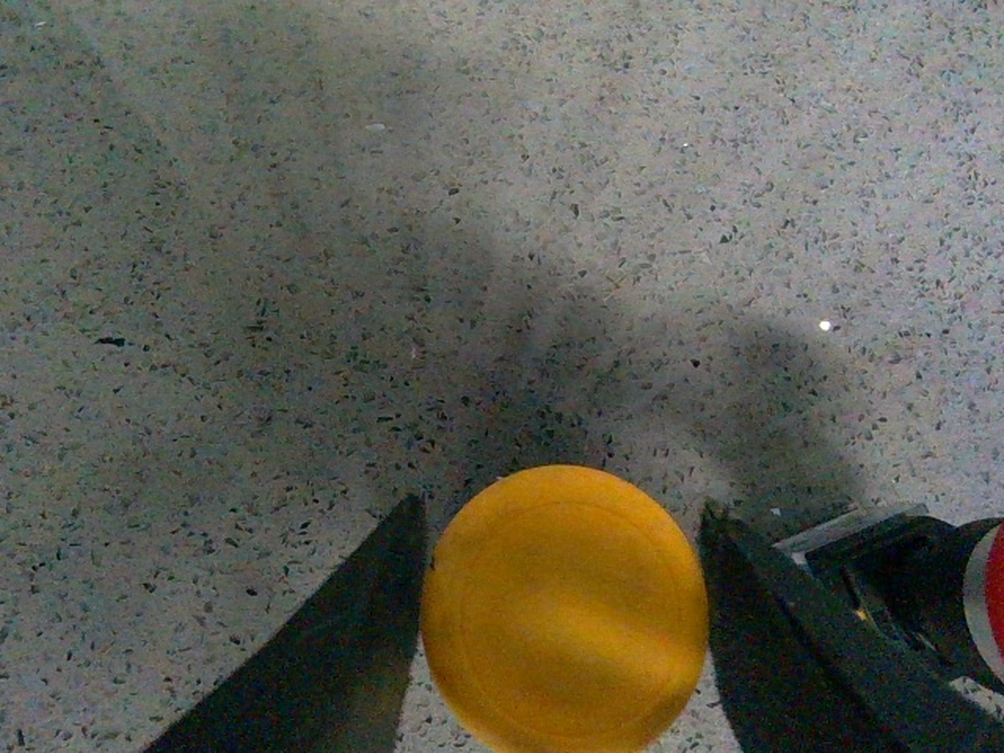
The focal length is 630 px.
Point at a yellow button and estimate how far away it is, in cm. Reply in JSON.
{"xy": [567, 596], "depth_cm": 8.1}
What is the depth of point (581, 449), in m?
0.160
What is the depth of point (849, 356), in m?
0.174
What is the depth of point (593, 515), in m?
0.084
